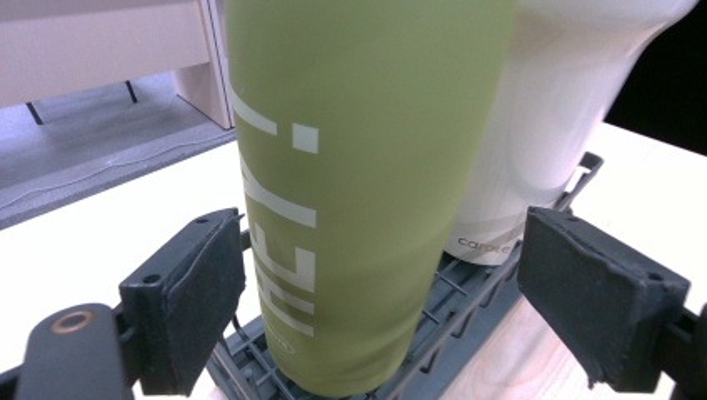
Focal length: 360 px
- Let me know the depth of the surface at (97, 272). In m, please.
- ~0.266 m
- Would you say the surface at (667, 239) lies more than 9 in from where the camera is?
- yes
